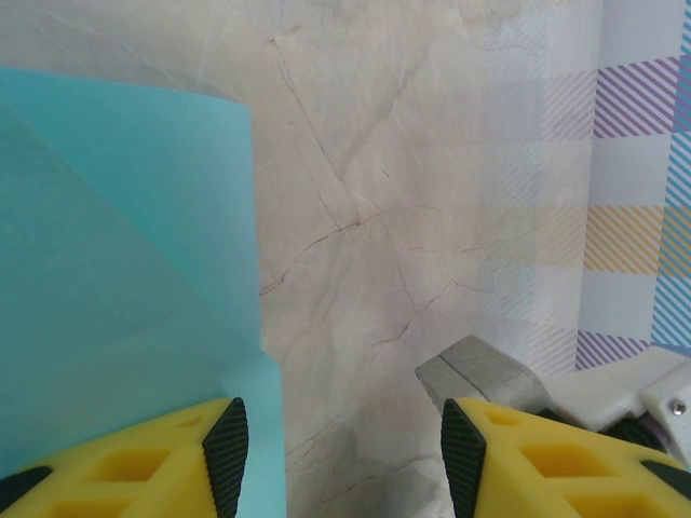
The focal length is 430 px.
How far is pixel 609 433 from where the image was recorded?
93 millimetres

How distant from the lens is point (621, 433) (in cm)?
9.2

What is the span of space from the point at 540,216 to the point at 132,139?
320mm

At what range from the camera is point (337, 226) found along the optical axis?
0.13m

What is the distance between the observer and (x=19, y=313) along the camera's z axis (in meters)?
0.07

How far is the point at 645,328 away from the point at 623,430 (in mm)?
567

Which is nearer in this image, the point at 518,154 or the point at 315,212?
the point at 315,212

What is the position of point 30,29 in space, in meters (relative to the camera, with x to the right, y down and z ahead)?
(-0.047, -0.035, 0.065)

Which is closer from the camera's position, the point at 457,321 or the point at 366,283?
the point at 366,283

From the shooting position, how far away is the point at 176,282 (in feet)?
0.28

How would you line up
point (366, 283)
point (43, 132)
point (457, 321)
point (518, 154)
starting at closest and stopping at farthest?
1. point (43, 132)
2. point (366, 283)
3. point (457, 321)
4. point (518, 154)

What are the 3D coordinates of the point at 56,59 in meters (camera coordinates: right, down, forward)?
(-0.045, -0.032, 0.067)

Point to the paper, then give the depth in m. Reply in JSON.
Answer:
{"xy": [108, 270], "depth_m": 0.074}

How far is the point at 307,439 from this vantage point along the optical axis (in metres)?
0.13

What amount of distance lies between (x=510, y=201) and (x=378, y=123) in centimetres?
15.5

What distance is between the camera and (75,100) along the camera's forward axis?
2.68 inches

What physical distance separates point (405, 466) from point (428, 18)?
182 mm

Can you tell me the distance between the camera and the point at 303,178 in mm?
115
